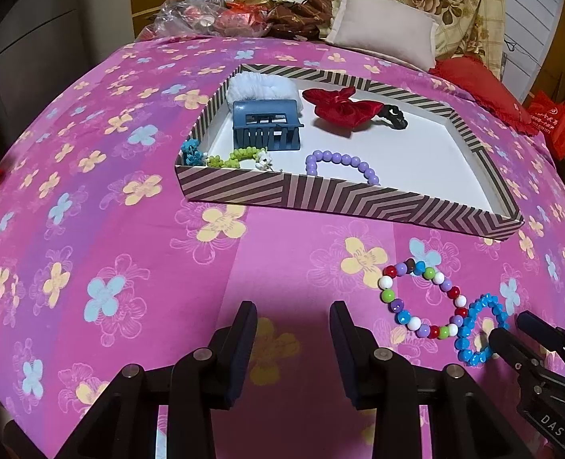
The camera sees the red bow @ 342,104 at a depth of 26.0 centimetres.
The camera sees the pink flowered bedspread @ 93,215 at a depth of 17.7 centimetres.
The camera sees the striped shallow box @ 334,199 at a depth of 17.3 centimetres.
The camera sees point 423,229 at a depth of 19.0 centimetres.
